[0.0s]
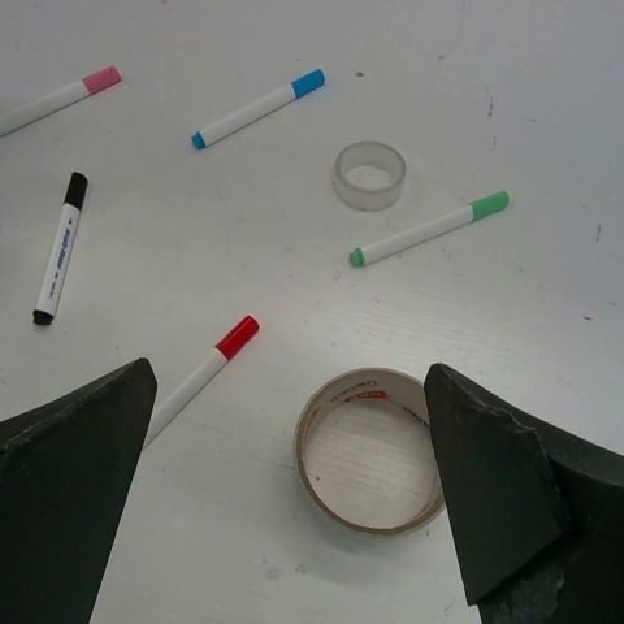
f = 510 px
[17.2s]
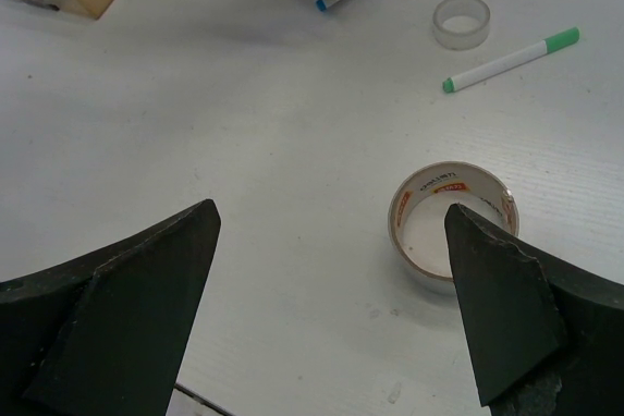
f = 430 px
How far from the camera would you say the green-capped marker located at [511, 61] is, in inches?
14.4 inches

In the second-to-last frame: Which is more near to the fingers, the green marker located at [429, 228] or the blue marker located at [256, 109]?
the green marker

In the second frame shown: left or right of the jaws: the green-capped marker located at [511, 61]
right

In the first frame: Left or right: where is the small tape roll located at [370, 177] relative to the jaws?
right

